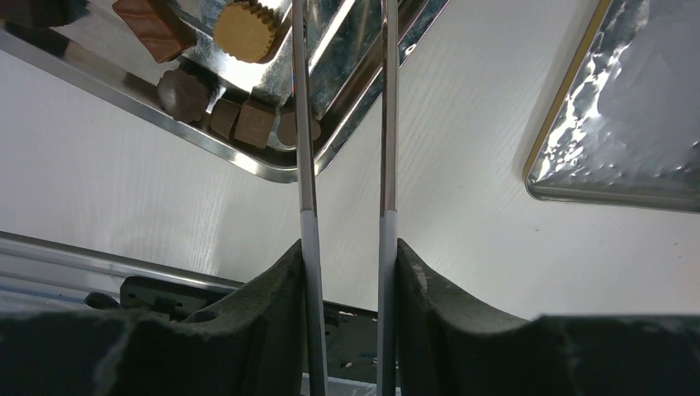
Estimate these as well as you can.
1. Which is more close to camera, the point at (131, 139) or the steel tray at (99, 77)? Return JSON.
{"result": "steel tray at (99, 77)"}
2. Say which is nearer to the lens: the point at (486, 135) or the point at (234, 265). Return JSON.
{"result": "point at (486, 135)"}
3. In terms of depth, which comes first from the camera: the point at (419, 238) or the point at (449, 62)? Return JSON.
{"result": "point at (449, 62)"}
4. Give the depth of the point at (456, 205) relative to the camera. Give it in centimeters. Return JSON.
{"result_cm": 28.0}
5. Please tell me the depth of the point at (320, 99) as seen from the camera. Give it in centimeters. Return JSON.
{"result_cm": 22.6}
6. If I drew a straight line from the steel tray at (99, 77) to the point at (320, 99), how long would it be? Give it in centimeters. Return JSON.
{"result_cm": 12.8}
